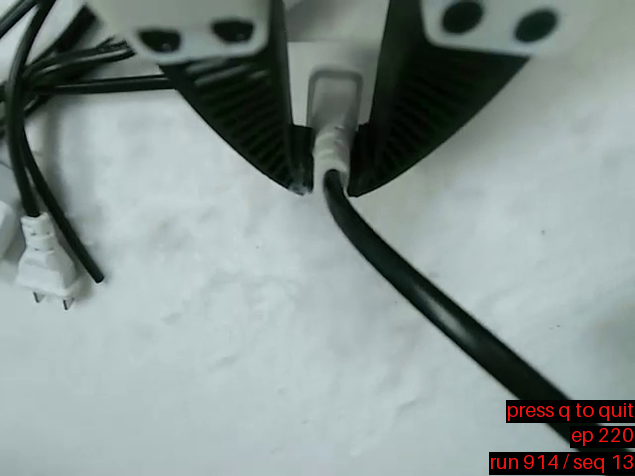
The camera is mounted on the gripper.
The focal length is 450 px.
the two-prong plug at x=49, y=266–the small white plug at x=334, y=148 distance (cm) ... 13.7
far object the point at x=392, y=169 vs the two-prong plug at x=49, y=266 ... two-prong plug at x=49, y=266
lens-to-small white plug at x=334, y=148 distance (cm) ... 11.7
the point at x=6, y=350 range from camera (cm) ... 22.2
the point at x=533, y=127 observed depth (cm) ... 16.0
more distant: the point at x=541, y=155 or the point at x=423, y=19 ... point at x=541, y=155
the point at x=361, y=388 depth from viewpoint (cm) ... 23.4
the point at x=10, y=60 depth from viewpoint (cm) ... 15.0
